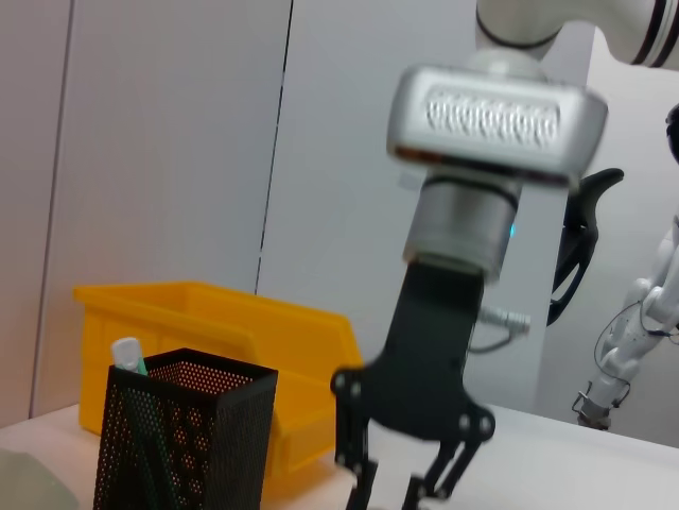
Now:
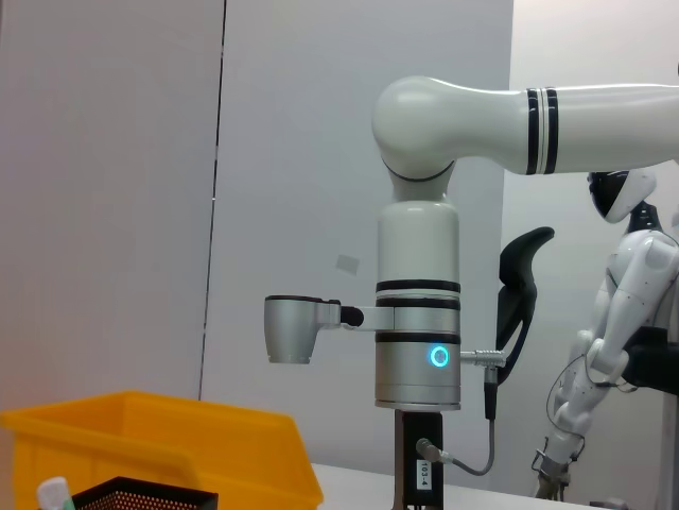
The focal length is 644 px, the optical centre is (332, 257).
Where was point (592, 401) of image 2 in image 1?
[643, 348]
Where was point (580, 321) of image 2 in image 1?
[639, 270]
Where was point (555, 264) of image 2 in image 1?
[620, 208]
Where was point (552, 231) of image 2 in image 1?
[621, 173]
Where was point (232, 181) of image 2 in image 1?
[300, 88]
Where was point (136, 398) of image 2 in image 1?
[198, 289]
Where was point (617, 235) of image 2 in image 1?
out of view
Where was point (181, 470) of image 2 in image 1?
[243, 349]
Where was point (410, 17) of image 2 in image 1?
out of view
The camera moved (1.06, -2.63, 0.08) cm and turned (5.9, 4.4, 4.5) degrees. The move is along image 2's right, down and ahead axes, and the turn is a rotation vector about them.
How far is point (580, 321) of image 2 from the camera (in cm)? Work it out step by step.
Match in image 1: (639, 270)
Lens distortion: small
Without the rotation = (639, 270) rotated by (-5.9, -4.4, -4.5) degrees = (584, 313)
Disparity in y = 313 - 321 = -8 px, too small to triangulate
Depth by eye ≈ 239.1 cm
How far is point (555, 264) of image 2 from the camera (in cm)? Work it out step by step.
Match in image 1: (620, 208)
Lens distortion: small
Without the rotation = (620, 208) rotated by (-5.9, -4.4, -4.5) degrees = (560, 255)
Disparity in y = 255 - 264 = -9 px, too small to triangulate
Depth by eye ≈ 240.9 cm
